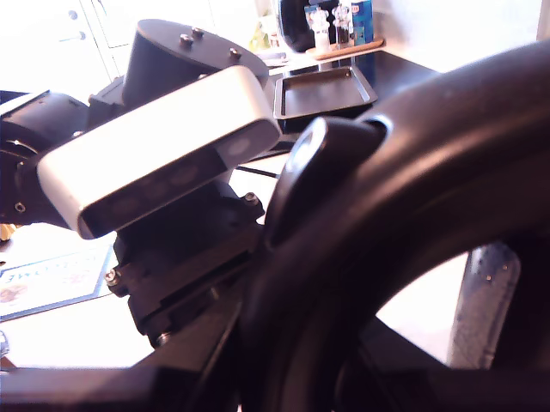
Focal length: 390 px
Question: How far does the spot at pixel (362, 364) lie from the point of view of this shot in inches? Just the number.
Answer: 3.2

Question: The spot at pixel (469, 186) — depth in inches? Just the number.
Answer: 2.4

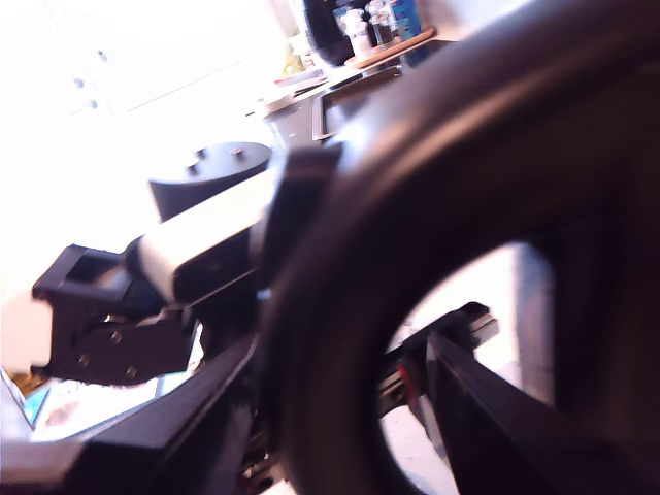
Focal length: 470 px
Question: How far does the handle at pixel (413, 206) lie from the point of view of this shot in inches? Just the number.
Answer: 3.0

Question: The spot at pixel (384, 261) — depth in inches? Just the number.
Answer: 3.2

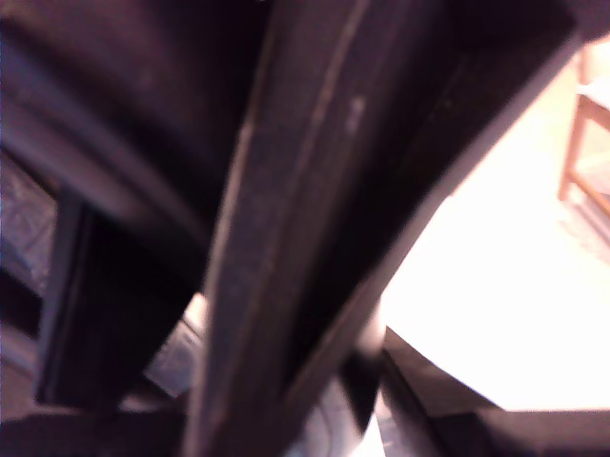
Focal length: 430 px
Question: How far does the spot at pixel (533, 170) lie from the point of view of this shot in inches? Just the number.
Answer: 80.5

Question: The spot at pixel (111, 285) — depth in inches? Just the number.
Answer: 2.9

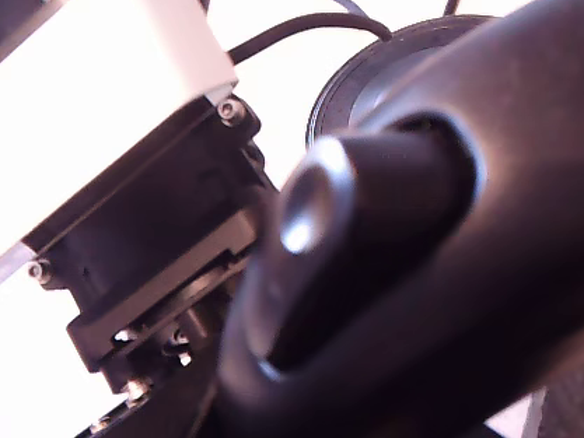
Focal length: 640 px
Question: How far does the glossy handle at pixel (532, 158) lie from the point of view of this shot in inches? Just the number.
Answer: 2.5

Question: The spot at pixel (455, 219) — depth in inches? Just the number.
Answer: 2.7

